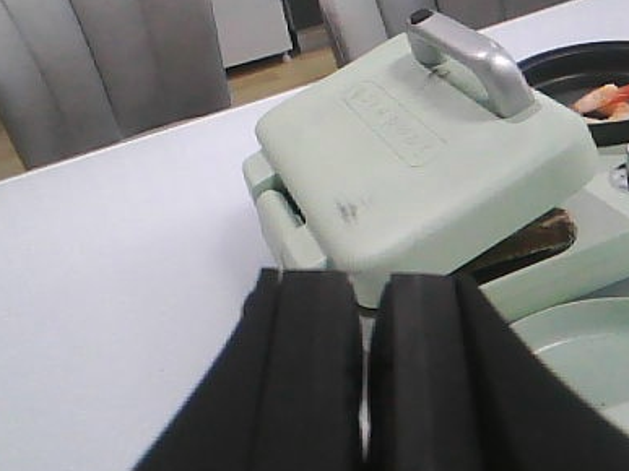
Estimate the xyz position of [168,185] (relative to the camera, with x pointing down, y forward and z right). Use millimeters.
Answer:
(-50, 803, -145)

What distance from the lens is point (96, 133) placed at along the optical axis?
68.91 inches

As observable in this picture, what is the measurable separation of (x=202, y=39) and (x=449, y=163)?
1.337m

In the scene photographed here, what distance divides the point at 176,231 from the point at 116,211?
0.094m

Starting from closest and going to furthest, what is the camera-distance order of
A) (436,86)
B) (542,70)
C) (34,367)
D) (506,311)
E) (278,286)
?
(278,286) → (506,311) → (436,86) → (34,367) → (542,70)

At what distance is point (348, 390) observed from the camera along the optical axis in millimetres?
89

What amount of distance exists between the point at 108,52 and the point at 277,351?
173.3cm

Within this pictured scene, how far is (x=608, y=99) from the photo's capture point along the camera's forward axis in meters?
0.590

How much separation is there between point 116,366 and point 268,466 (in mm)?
514

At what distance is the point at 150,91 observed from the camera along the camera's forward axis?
1.773m

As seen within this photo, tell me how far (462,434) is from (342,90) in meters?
0.523

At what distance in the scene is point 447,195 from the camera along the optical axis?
1.435ft

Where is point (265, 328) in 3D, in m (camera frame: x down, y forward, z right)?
(0.011, 0.101, -0.006)

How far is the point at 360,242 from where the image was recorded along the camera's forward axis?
442 mm

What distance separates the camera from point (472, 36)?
48.7cm

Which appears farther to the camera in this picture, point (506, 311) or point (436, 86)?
point (436, 86)

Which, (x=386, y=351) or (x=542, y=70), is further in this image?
(x=542, y=70)

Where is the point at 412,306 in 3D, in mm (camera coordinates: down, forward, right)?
(9, 109, 13)

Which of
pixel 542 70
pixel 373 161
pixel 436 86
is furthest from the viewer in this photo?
pixel 542 70

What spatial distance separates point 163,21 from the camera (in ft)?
5.568

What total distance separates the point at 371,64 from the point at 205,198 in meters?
0.235

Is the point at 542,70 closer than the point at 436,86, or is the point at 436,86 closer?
the point at 436,86

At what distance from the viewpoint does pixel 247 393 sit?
0.289ft
